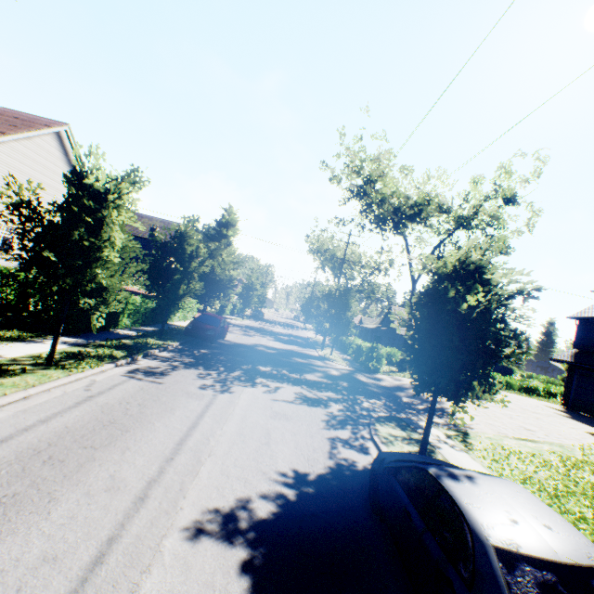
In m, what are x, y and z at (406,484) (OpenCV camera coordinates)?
(1.72, 2.94, 4.64)

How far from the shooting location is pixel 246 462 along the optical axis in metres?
6.22

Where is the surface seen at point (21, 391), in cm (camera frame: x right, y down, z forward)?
(-623, 213, 672)

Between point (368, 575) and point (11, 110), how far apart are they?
3367 centimetres

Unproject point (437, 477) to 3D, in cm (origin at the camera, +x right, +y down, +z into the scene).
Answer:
(197, 253, 417)

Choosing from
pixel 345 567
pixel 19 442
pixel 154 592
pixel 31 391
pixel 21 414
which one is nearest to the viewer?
pixel 154 592

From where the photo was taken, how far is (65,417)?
6.30 m

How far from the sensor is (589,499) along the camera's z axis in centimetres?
824

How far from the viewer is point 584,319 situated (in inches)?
885

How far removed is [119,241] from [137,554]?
26.6 ft

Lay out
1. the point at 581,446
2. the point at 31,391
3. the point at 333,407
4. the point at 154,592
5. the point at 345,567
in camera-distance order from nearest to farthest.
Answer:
the point at 154,592
the point at 345,567
the point at 31,391
the point at 333,407
the point at 581,446

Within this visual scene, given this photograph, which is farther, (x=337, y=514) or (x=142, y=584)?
(x=337, y=514)

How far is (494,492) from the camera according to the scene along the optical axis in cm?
388

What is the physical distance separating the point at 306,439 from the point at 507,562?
18.5 feet

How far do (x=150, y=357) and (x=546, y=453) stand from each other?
15.8 metres

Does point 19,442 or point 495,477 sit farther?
point 19,442

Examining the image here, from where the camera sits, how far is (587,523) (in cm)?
713

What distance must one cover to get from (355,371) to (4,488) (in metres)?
18.9

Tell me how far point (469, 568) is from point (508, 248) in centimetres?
2711

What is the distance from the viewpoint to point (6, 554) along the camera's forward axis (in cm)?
326

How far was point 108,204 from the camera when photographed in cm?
824

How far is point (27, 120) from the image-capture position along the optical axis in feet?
69.6

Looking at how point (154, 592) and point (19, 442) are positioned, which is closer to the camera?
point (154, 592)
